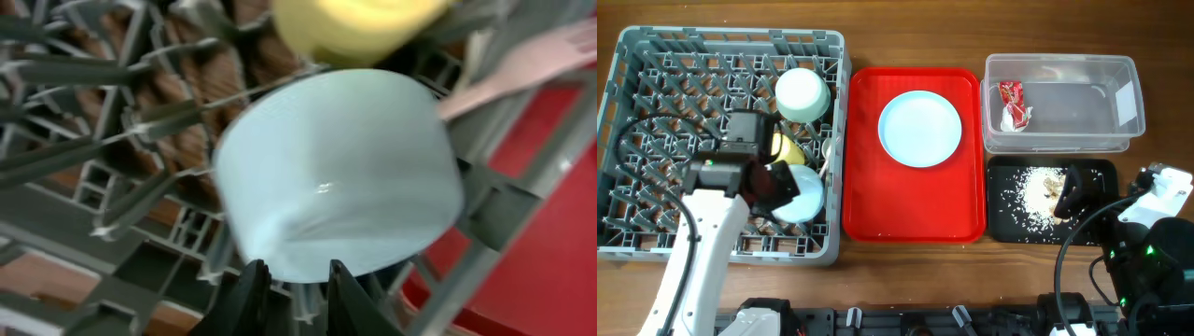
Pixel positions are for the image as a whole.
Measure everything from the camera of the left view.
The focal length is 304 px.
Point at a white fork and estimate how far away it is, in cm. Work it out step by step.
Location: (550, 56)
Endpoints: (511, 50), (526, 88)
Size in the image = √((526 - 511)² + (88 - 50)²) = 41 px
Real size ≈ 2.0 cm
Distance from the camera = focal length × real size / size in the image = 304 × 2.0 / 41 = 14.8 cm
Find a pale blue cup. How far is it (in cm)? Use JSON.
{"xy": [345, 177], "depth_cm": 10.8}
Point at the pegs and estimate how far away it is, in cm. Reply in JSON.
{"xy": [308, 303], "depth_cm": 15.1}
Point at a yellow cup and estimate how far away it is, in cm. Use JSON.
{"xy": [354, 22], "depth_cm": 9.7}
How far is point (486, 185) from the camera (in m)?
0.15
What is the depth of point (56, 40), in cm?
18.2
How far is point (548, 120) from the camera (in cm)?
21.8
